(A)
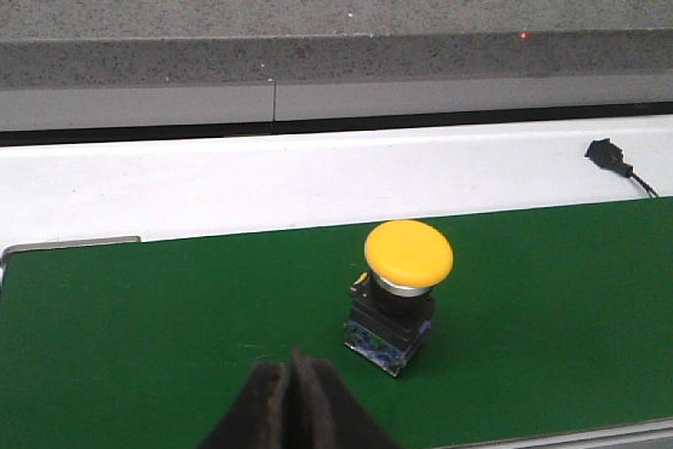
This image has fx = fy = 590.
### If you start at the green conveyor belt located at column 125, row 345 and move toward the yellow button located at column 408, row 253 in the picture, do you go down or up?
Up.

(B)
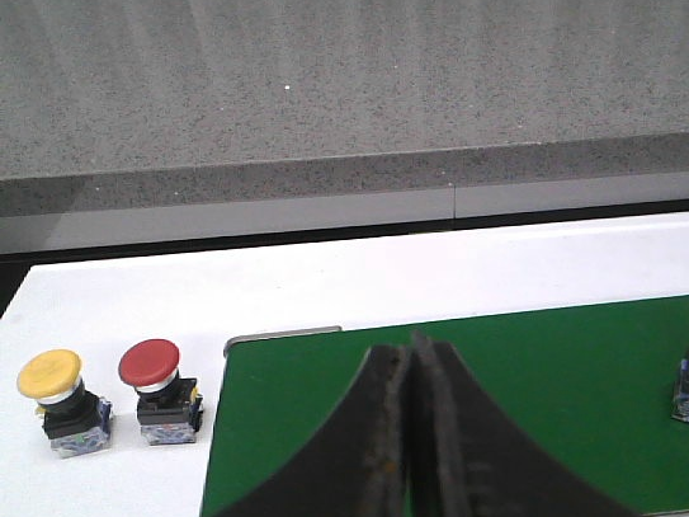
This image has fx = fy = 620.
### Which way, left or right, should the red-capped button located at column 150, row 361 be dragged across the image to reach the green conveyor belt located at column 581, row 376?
Right.

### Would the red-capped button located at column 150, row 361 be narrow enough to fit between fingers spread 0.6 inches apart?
No.

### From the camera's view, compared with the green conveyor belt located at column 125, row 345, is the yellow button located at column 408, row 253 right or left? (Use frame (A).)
Right.

